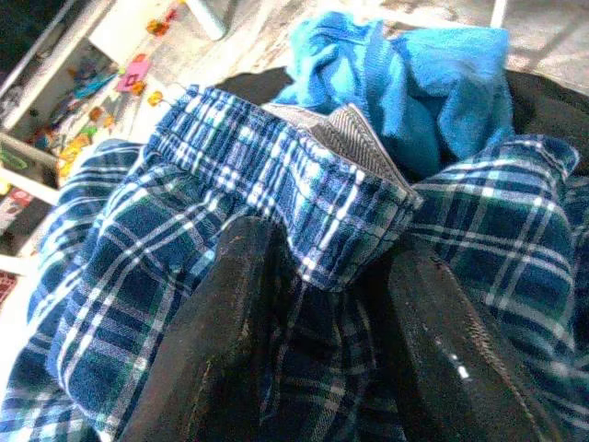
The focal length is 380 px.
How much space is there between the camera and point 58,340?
9.1 centimetres

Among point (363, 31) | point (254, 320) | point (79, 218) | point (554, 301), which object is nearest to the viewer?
point (254, 320)

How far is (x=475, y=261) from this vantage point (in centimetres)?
9.5

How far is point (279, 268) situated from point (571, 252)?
0.070 m

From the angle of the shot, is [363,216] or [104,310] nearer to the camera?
[363,216]

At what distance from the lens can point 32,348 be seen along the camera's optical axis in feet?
0.358

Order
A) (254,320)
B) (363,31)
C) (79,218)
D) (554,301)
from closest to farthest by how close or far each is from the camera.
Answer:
(254,320) < (554,301) < (79,218) < (363,31)

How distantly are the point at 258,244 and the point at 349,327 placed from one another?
2.8 cm

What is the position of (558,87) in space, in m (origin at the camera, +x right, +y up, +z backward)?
(0.131, 0.068, -0.188)

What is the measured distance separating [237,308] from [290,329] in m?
0.026

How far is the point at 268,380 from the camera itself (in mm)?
83

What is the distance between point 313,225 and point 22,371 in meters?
0.097

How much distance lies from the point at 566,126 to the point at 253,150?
148 millimetres

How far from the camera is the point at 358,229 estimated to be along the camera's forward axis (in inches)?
2.87

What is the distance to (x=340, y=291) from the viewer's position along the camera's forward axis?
0.082 metres

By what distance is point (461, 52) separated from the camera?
0.583ft

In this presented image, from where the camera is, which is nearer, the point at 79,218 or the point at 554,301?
the point at 554,301

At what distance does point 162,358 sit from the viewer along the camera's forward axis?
0.061 meters

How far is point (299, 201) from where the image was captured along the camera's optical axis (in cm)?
8.3

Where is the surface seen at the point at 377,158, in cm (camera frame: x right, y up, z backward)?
(1.9, 1.5, -9.2)

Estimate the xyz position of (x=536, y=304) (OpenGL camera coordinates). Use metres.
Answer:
(0.053, -0.018, -0.084)

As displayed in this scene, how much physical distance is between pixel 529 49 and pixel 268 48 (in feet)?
2.705

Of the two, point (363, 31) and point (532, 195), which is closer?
point (532, 195)
